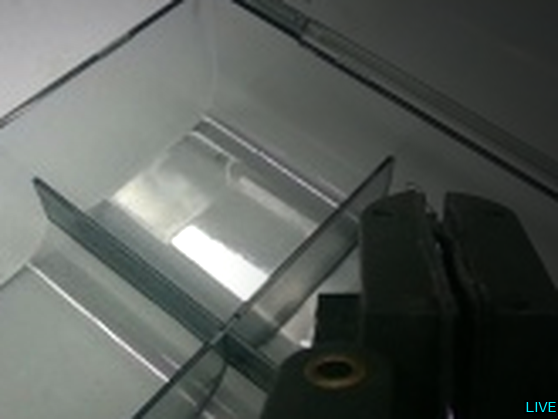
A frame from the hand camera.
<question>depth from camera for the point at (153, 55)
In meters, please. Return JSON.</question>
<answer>{"value_m": 0.189}</answer>
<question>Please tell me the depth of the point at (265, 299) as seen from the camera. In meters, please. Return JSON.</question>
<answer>{"value_m": 0.166}</answer>
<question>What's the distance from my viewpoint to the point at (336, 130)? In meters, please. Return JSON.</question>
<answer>{"value_m": 0.214}</answer>
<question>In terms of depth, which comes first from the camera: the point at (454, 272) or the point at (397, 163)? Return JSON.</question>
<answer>{"value": "point at (454, 272)"}</answer>
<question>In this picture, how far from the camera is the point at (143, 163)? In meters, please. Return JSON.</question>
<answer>{"value_m": 0.211}</answer>
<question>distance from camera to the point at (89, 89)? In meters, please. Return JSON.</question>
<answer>{"value_m": 0.178}</answer>
